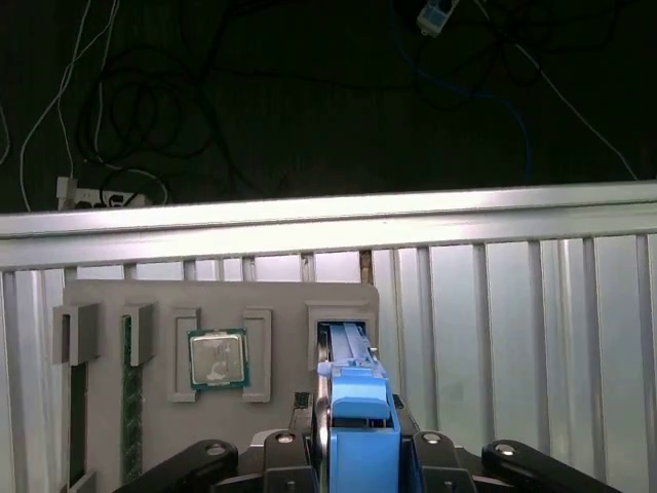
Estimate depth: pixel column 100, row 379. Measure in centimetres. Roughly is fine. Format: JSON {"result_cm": 26}
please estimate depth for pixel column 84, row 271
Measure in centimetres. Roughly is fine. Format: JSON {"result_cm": 27}
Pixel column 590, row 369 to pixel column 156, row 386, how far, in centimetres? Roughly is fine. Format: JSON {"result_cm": 30}
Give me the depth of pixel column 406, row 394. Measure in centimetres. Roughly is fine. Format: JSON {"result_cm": 28}
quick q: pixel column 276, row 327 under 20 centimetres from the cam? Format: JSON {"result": false}
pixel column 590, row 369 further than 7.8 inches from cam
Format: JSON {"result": true}
